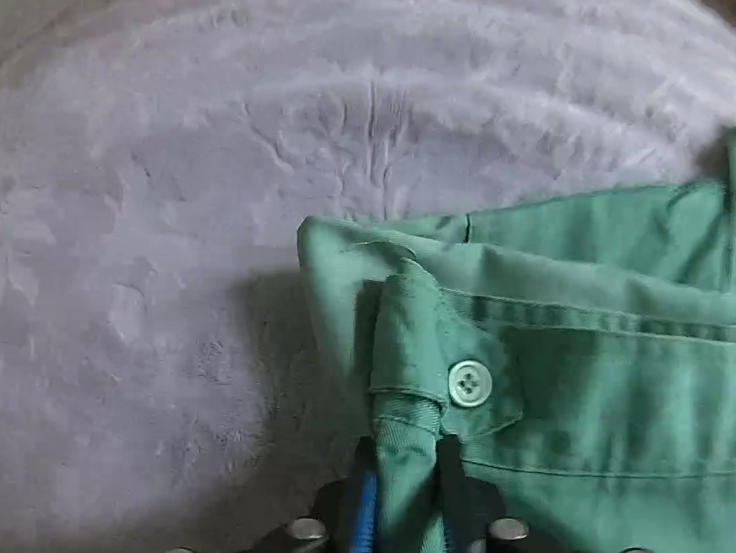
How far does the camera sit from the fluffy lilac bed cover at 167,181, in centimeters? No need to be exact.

17 centimeters

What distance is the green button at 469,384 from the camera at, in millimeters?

122 millimeters

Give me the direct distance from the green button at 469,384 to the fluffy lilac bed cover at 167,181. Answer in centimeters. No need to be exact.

17 centimeters

